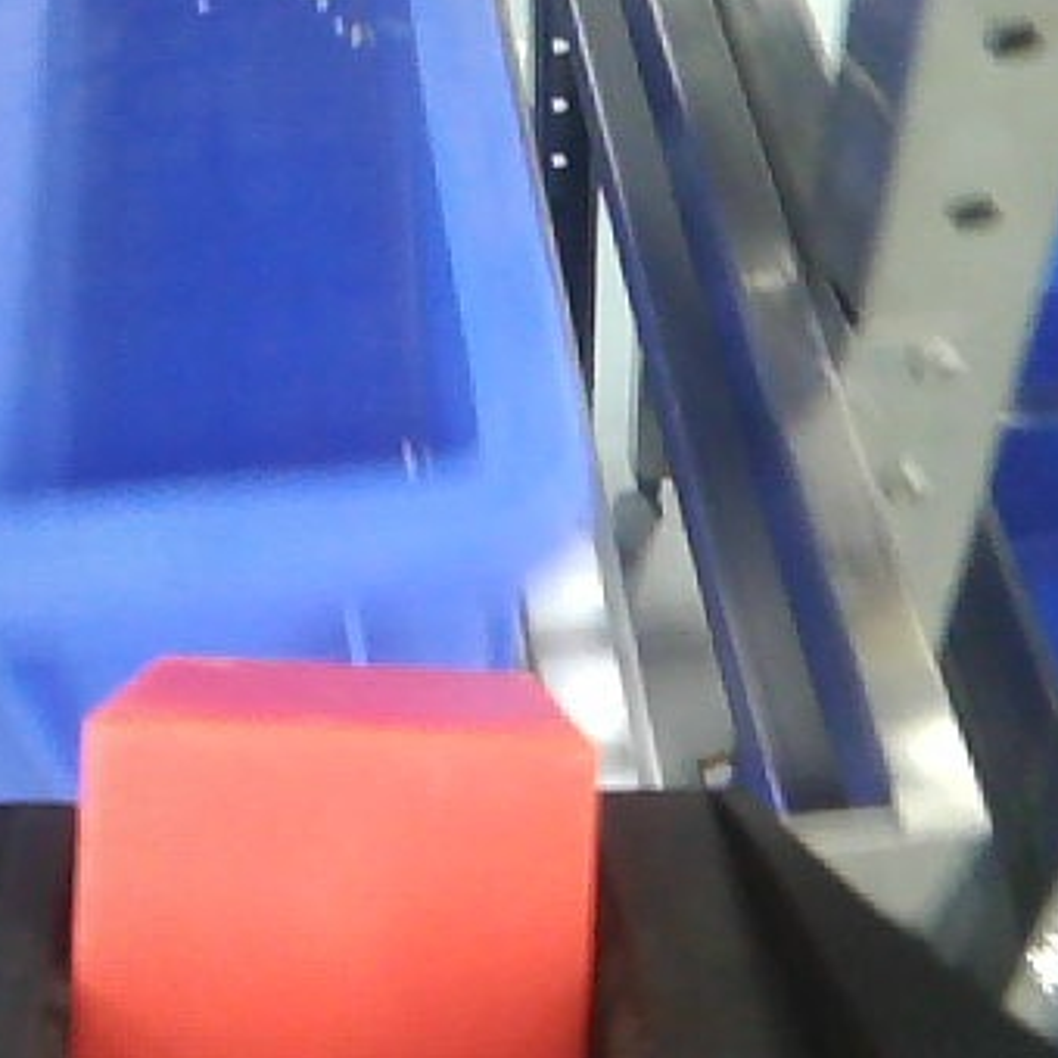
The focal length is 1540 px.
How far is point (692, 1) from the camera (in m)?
0.56
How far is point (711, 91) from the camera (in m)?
0.53
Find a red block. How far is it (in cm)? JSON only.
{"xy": [337, 863], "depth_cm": 9.8}
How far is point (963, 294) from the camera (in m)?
0.41
